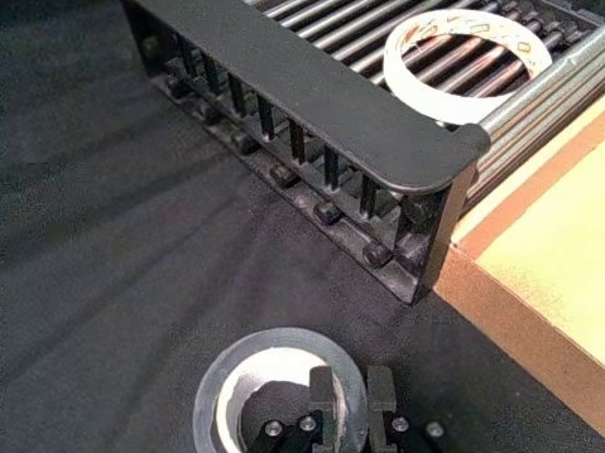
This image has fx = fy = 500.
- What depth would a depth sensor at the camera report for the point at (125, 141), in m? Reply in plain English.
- The z-distance from the camera to the point at (125, 141) is 0.284 m.
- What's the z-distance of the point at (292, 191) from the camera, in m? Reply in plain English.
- The depth of the point at (292, 191) is 0.251 m.
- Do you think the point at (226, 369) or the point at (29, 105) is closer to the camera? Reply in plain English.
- Between the point at (226, 369) and the point at (29, 105), the one more in the foreground is the point at (226, 369).
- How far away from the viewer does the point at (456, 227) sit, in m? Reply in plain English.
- The image puts the point at (456, 227) at a depth of 0.189 m.
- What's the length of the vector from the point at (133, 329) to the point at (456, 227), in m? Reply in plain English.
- The point at (133, 329) and the point at (456, 227) sit about 0.140 m from each other.
